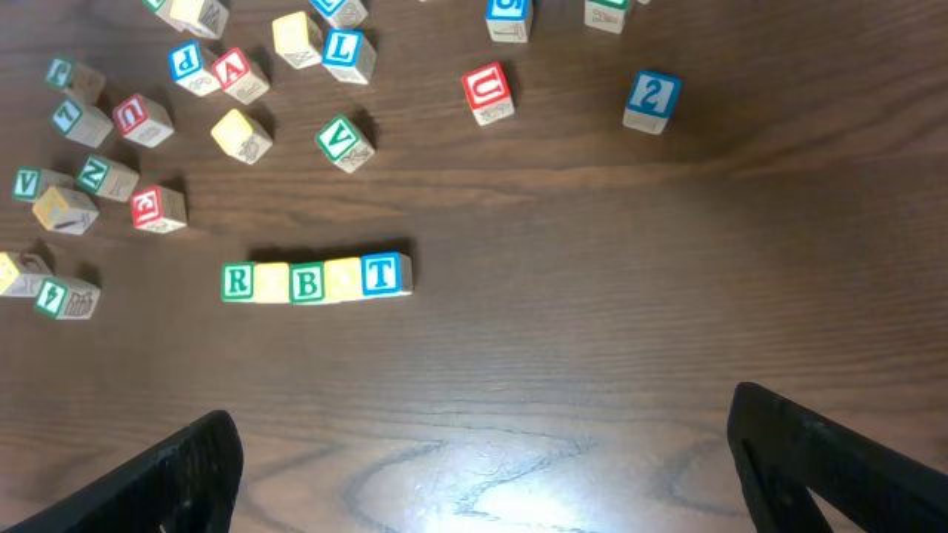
| L/R offset to the yellow-faced wooden cube at <271, 273> | 15.6 cm left. |
| distance, fingertips to the red-lettered wooden cube at <159, 215> | 41.2 cm. |
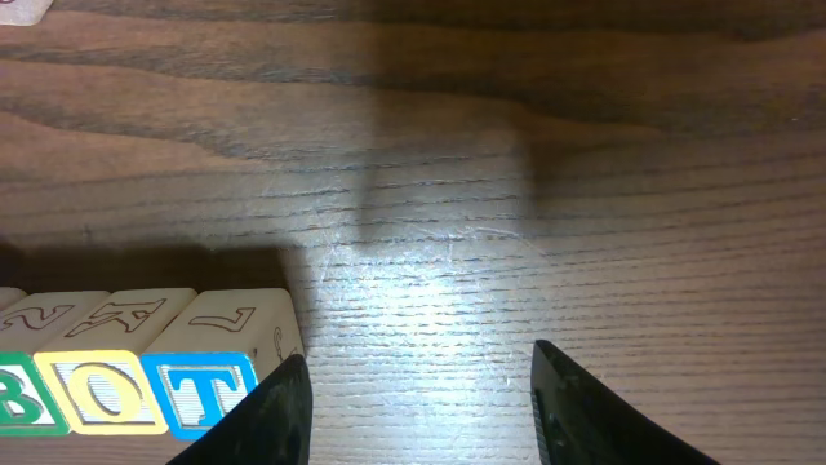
| L/R offset to the yellow-faced wooden cube at <87, 362> | 8.3 cm left. |
| distance, fingertips to the green block | 11.0 cm. |
